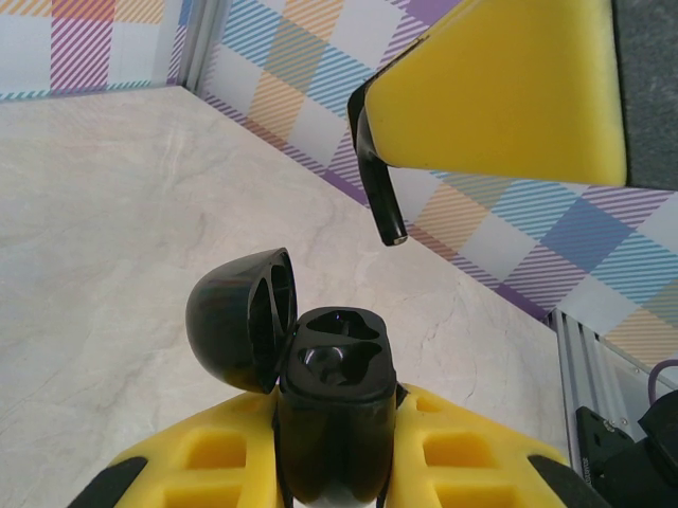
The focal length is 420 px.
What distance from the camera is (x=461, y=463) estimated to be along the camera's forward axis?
0.215ft

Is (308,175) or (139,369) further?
(308,175)

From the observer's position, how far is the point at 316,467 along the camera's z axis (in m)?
0.064

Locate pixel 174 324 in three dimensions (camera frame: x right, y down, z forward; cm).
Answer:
(-12.8, 5.6, 33.5)

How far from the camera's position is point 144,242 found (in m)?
0.388

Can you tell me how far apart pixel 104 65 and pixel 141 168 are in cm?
22.8

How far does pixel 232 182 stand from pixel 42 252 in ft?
0.799

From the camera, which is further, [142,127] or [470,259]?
[470,259]

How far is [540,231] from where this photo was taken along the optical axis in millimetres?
633

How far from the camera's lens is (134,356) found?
0.299 meters

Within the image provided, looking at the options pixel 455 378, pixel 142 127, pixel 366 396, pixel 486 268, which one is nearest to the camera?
pixel 366 396

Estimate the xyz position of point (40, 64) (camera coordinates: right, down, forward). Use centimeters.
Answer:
(-35.5, -23.3, 50.0)

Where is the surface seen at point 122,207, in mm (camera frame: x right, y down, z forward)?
(-208, -47, 409)

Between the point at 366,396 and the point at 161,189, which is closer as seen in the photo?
the point at 366,396

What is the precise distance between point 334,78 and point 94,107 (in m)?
0.348

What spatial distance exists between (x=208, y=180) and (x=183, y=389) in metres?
0.290

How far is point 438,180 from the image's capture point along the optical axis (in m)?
0.662

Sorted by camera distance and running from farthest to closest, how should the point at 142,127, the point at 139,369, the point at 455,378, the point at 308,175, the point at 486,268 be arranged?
1. the point at 486,268
2. the point at 308,175
3. the point at 142,127
4. the point at 455,378
5. the point at 139,369

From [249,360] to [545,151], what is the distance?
2.19 inches

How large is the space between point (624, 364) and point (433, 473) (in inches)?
28.27

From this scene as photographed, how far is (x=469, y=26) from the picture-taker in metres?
0.060

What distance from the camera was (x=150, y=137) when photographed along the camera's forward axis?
0.528 m

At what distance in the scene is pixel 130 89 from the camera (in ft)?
2.036
